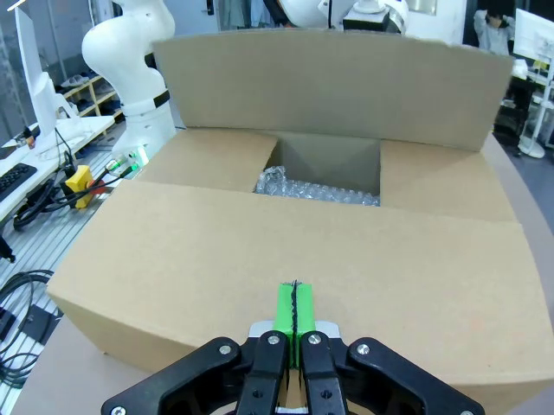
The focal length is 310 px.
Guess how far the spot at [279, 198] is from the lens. approx. 23.3cm
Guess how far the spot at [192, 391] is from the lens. approx. 8.8cm
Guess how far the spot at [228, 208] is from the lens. approx. 22.9cm
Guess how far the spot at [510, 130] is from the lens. approx. 225.8cm
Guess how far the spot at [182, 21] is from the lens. approx. 308.0cm
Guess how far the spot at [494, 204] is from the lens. approx. 22.6cm
